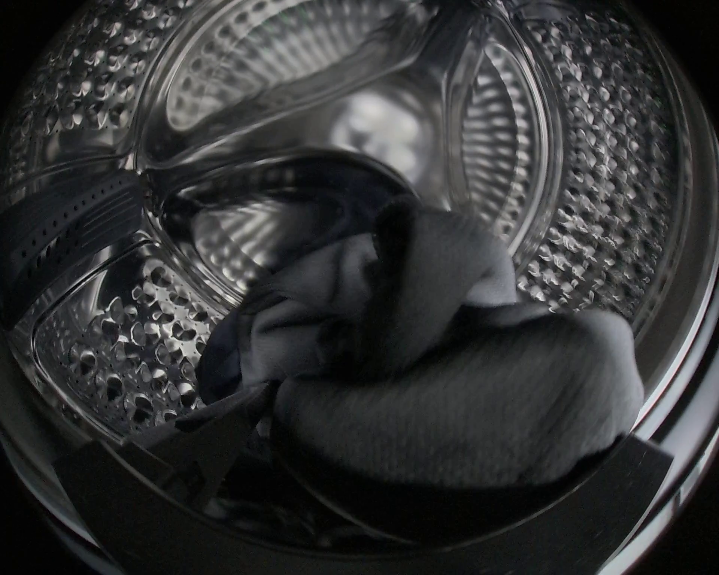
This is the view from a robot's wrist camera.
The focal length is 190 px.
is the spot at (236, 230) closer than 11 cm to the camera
No.
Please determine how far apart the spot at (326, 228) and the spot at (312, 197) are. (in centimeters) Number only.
3.4
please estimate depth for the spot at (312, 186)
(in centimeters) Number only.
15.9
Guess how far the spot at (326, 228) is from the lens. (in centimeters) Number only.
18.9
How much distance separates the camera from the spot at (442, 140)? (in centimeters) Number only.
13.8
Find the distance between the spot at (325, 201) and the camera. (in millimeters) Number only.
173
